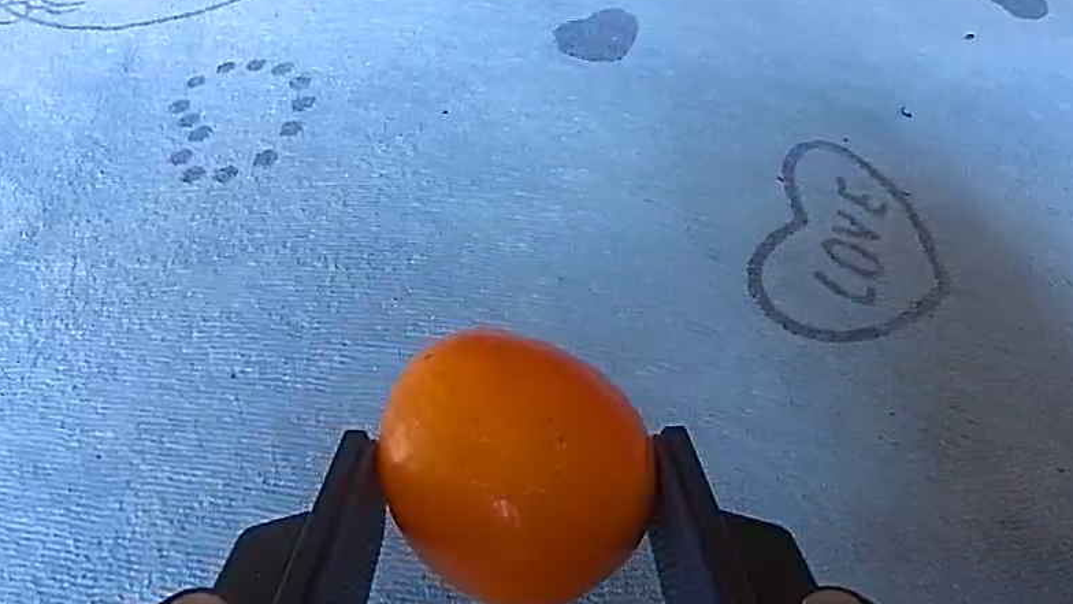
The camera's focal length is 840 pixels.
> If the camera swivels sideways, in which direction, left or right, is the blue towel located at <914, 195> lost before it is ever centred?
left
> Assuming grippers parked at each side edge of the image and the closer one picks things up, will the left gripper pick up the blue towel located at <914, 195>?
no
